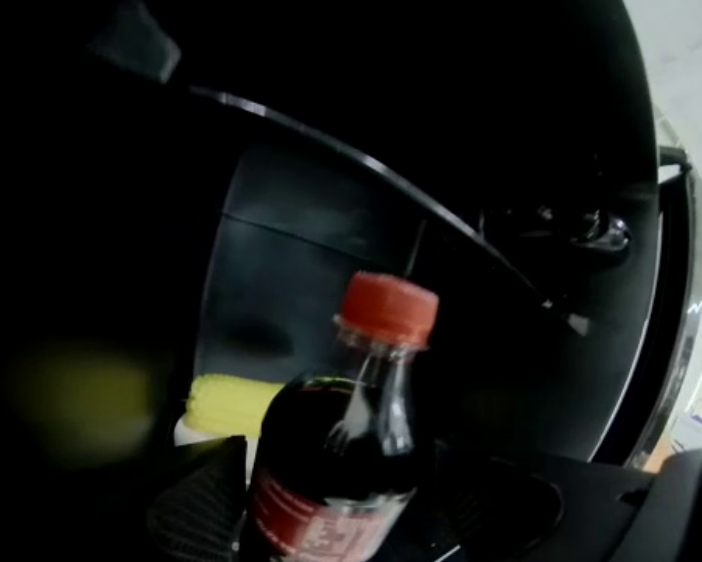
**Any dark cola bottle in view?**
Yes.

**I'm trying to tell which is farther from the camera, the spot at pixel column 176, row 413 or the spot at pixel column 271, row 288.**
Looks like the spot at pixel column 271, row 288.

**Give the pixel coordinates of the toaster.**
I'd need a view that shows the toaster, and this one doesn't.

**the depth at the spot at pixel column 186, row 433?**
Maybe 5.2 inches.

